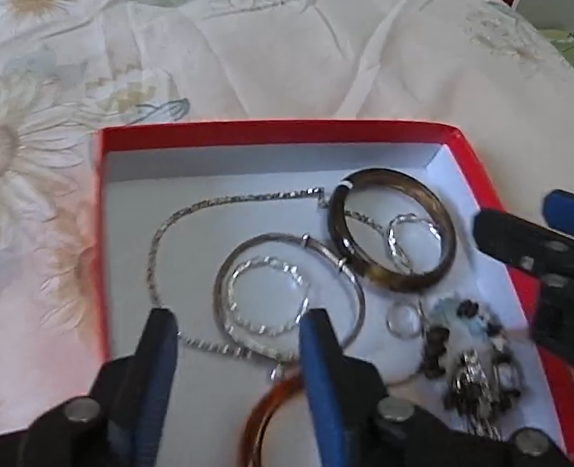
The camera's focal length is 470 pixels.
Question: Which one is less deep in the scene, the box at (125, 137) or point (144, 54)?
Answer: The box at (125, 137).

Question: How far off is the box at (125, 137) from point (202, 280) in centimeters? Roughly is fine.
Answer: 8 centimetres.

Question: Compare point (79, 387) with point (365, 446): which one is closer to the camera?
Answer: Point (365, 446).

Question: Estimate depth: point (202, 280). Report lengths in centimeters. Roughly is fine.
Answer: 21 centimetres.

Question: Tell me if point (218, 39) is beyond 42 centimetres from the camera. Yes or no?
Answer: No.

Question: Given point (54, 199) and point (321, 46), return the one farther from the camera.
Answer: Point (321, 46).

